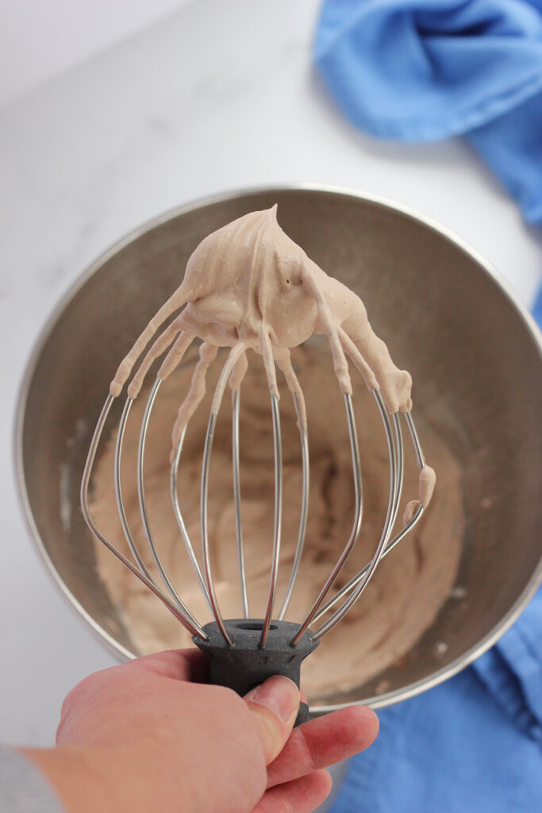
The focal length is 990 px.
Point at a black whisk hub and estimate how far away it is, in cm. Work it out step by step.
Pixel: (255, 656)
Endpoints: (194, 642), (301, 660)
Apparent size = sqrt((301 - 194)**2 + (660 - 642)**2) = 109 px
True size ~ 3.5 cm
Depth = focal length * true size / apparent size = 990 * 3.5 / 109 = 31.8 cm
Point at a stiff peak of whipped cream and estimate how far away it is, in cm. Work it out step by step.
Pixel: (266, 323)
Endpoints: (173, 294), (409, 376)
Apparent size = sqrt((409 - 173)**2 + (376 - 294)**2) = 250 px
True size ~ 7.6 cm
Depth = focal length * true size / apparent size = 990 * 7.6 / 250 = 30.1 cm
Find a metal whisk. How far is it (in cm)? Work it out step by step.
Pixel: (247, 633)
Endpoints: (240, 222), (301, 718)
Apparent size = sqrt((301 - 240)**2 + (718 - 222)**2) = 500 px
True size ~ 16.2 cm
Depth = focal length * true size / apparent size = 990 * 16.2 / 500 = 32.1 cm
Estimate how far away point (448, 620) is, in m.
0.470
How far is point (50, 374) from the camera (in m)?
0.437
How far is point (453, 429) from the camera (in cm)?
48.1
